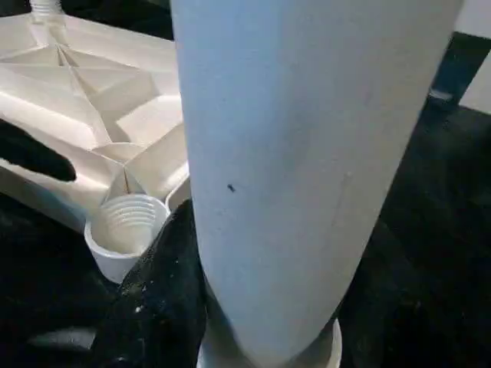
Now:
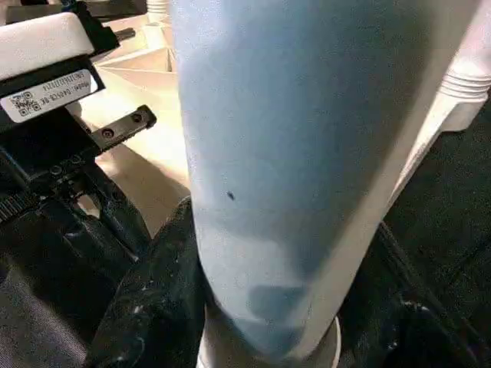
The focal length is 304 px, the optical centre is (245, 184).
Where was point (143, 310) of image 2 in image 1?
on the gripper
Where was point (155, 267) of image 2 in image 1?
on the gripper
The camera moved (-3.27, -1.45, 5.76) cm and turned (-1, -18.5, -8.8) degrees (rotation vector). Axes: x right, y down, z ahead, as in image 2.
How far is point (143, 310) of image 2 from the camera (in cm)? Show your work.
Same point in image 1: it moves with the camera, so can't triangulate
Estimated depth ≈ 5.6 cm
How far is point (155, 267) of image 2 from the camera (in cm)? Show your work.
Same point in image 1: it moves with the camera, so can't triangulate
Estimated depth ≈ 6.6 cm
